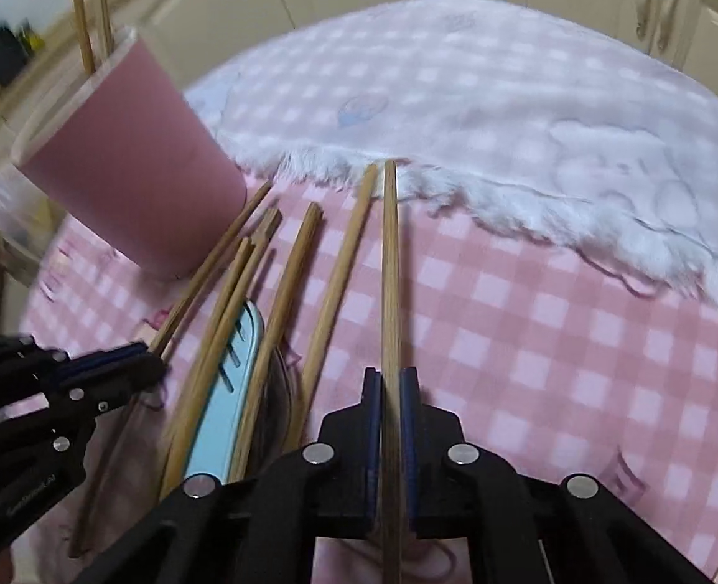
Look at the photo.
### Identify the one closer to the camera: the spot at (387, 12) or the spot at (652, 450). Answer in a sentence.
Comparing how far the spot at (387, 12) and the spot at (652, 450) are from the camera, the nearer is the spot at (652, 450).

### Tell me which of the spot at (407, 239) and the spot at (322, 489) sits nearer to the lens. Answer in a sentence.
Weighing the spot at (407, 239) against the spot at (322, 489) for camera distance, the nearer is the spot at (322, 489).

### Which sits in front relative to the camera, the spot at (343, 50) or the spot at (121, 454)? Answer in a sentence.
Of the two, the spot at (343, 50) and the spot at (121, 454), the one nearest the camera is the spot at (121, 454).

### Tell me the distance from the camera to the outermost chopstick @ (389, 286). Answer in a sentence.
The distance between the lens and the outermost chopstick @ (389, 286) is 5.7 inches.

### Please compute the straight-line distance between the spot at (121, 454) and the outermost chopstick @ (389, 286). Answer in a sentence.
The outermost chopstick @ (389, 286) lies at a distance from the spot at (121, 454) of about 6.5 inches.

### the depth at the spot at (190, 427)? Answer in a sentence.
From where the picture was taken, the spot at (190, 427) is about 5.9 inches away.

### Not the pixel distance, the real one: how far is the spot at (387, 12) from the spot at (652, 450)? Answer in a sentence.
From the spot at (387, 12) to the spot at (652, 450) it is 13.0 inches.

